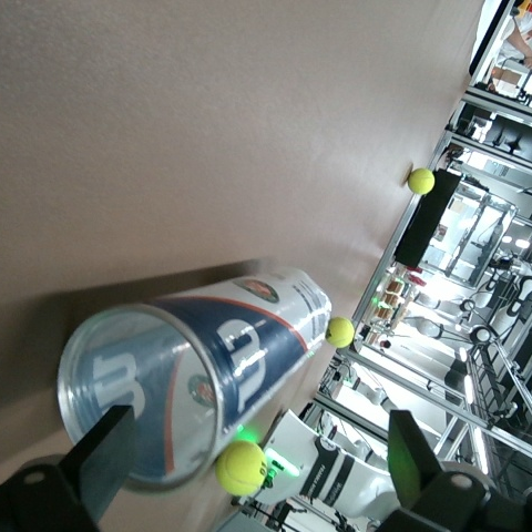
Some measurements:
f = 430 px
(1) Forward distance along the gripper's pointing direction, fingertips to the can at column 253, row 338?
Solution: 3.8 cm forward.
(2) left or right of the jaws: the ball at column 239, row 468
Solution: Pretty sure it's left.
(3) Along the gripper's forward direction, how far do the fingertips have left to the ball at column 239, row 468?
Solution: About 35.9 cm.
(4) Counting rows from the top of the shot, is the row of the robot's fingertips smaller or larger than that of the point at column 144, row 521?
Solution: The row number is smaller for the robot's fingertips.
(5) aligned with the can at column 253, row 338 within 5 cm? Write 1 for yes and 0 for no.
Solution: 1
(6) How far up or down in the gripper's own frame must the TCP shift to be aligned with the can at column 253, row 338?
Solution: Shift 2.8 cm up.
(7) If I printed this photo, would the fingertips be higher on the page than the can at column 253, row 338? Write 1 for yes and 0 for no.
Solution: 0.
